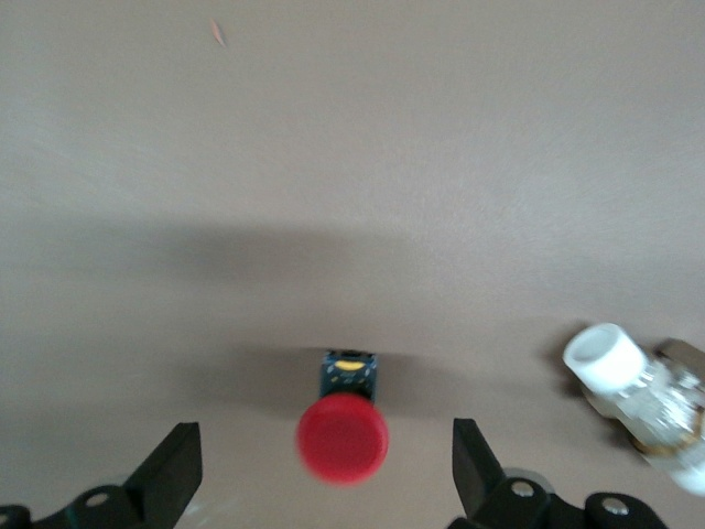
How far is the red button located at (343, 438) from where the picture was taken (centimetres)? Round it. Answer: 18
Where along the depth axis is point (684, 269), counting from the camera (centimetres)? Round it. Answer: 24
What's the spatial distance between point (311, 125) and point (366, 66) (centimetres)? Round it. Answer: 4
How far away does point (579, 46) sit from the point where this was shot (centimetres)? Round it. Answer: 23
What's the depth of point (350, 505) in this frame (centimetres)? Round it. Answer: 26
